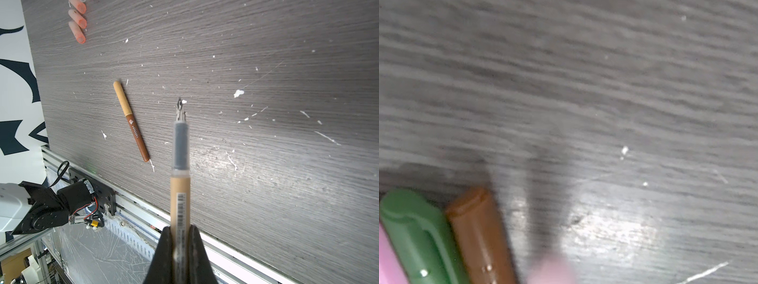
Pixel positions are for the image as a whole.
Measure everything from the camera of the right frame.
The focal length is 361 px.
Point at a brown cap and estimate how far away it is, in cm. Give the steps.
Pixel: (486, 273)
Endpoints: (470, 279), (514, 264)
Span in the image = sqrt((514 - 470)^2 + (279 - 264)^2) = 46 px
True span: about 1.4 cm
Distance = focal length * true span / span in the image = 361 * 1.4 / 46 = 11.0 cm
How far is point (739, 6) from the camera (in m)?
0.08
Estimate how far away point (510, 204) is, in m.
0.11
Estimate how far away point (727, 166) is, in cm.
10.5
